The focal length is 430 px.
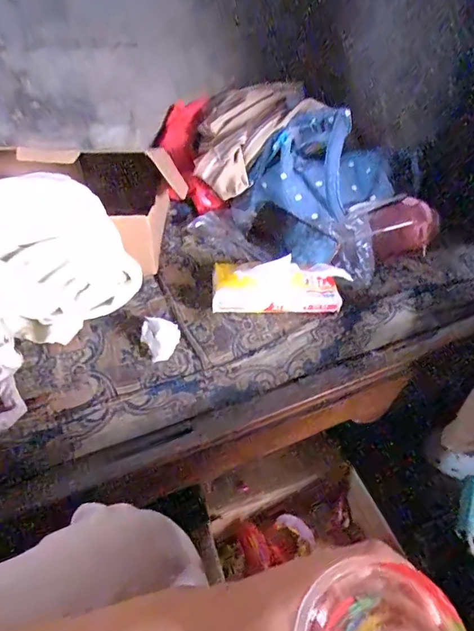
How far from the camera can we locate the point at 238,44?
72.6cm

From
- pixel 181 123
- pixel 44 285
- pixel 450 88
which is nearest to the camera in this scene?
pixel 44 285

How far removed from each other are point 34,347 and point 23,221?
15.6cm

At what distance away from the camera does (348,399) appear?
23.99 inches

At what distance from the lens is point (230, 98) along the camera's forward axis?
83.8cm

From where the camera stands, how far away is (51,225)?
0.528 m

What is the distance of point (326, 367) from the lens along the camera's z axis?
593 mm

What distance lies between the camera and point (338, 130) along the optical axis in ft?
2.363

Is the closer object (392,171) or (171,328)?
(171,328)

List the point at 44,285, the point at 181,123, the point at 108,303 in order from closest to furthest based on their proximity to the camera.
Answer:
the point at 44,285 → the point at 108,303 → the point at 181,123

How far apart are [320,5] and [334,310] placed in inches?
21.27

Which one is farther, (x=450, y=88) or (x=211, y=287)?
(x=450, y=88)

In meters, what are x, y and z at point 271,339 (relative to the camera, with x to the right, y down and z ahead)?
(0.046, 0.033, 0.580)

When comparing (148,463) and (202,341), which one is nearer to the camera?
(148,463)

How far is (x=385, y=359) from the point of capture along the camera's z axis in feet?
2.057

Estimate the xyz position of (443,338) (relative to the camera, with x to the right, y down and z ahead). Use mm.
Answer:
(309, 35, 652)

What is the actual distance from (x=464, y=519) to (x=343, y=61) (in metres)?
0.801

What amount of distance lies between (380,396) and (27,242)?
1.703 feet

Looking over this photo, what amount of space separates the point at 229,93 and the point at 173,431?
64.4 cm

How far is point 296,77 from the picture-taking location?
0.839m

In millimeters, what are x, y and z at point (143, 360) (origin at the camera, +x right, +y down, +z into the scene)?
(-118, 57, 546)

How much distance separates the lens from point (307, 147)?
0.741 m

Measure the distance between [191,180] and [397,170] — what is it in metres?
0.366
